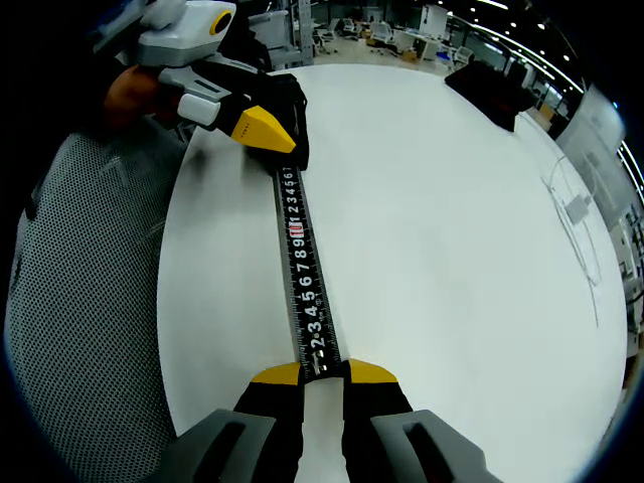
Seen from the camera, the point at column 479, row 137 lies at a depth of 21.3 cm.
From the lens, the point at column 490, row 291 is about 13.4 cm away.
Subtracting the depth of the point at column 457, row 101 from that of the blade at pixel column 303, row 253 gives -11.9 cm.
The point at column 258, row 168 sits 18.7 cm from the camera.
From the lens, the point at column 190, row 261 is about 15.2 cm away.
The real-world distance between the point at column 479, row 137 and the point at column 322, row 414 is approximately 37.0 cm.
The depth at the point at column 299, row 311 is 11.7 cm.
